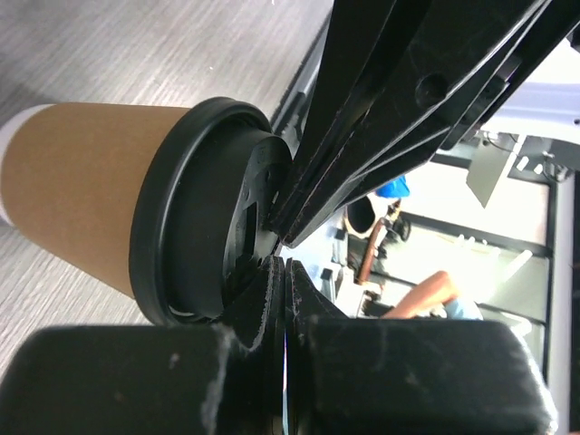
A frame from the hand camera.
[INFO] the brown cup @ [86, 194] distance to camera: 0.11 m
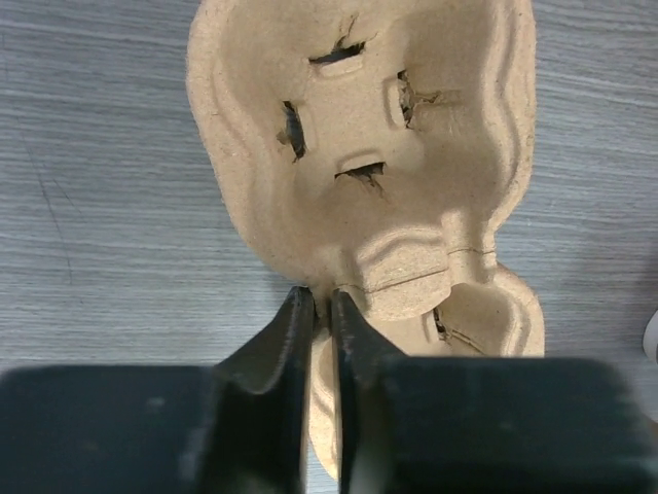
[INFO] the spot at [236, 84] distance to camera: 0.12 m
